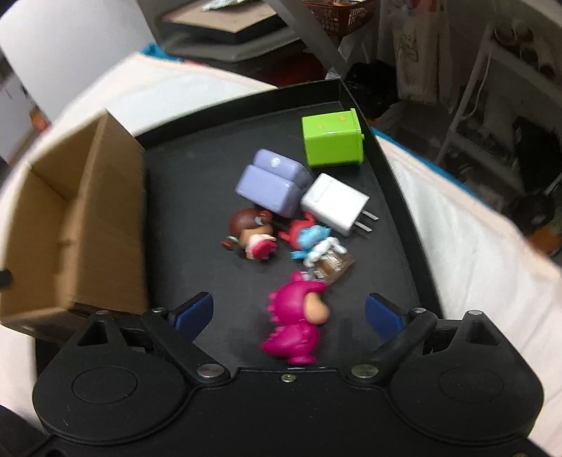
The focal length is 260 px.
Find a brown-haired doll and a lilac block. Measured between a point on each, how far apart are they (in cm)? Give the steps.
Brown-haired doll: pixel (250, 230), depth ≈ 19.9 cm
Lilac block: pixel (270, 191), depth ≈ 19.6 cm
Difference in the image plane ≈ 3.3 cm
Depth difference = 19.9 − 19.6 = 0.3 cm
Distance = √(difference in the image plane² + depth difference²) = √(3.3² + 0.3²) = 3.3 cm
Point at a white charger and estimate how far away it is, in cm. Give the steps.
Position in the image: (330, 200)
Opposite edges: (329, 226), (352, 187)
Size in the image = √((352 − 329)² + (226 − 187)²) = 45 px
True size ≈ 3.7 cm
Depth = focal length × true size ÷ size in the image = 260 × 3.7 ÷ 45 = 21.4 cm
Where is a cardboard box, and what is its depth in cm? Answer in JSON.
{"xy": [74, 259], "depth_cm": 12.7}
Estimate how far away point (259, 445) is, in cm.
3.5
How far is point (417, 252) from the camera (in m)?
0.179
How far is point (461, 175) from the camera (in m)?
0.602
